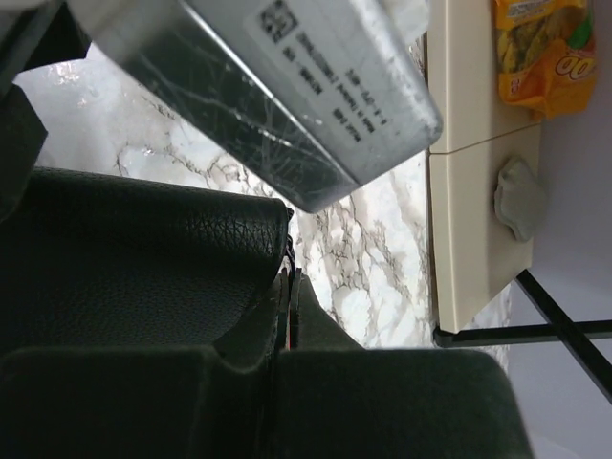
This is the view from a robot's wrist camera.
[request] Point (383, 274) is it farther from camera than point (80, 71)? Yes or no?
[reply] yes
[request] Which of point (171, 241) and point (454, 189) is at the front, depth-wise?
[reply] point (171, 241)
[request] How far from the camera would you say point (297, 247) is (meters)?
[reply] 0.340 metres
[request] Tell me if point (102, 298) is farther away than point (549, 62). Yes or no?
[reply] no
[request] What is the distance between point (171, 241) and point (80, 71), measured point to point (meters)?
[reply] 0.175 metres
[request] If I drew a straight line from point (454, 189) to point (549, 62), how long would it be (meters)?
[reply] 0.173 metres
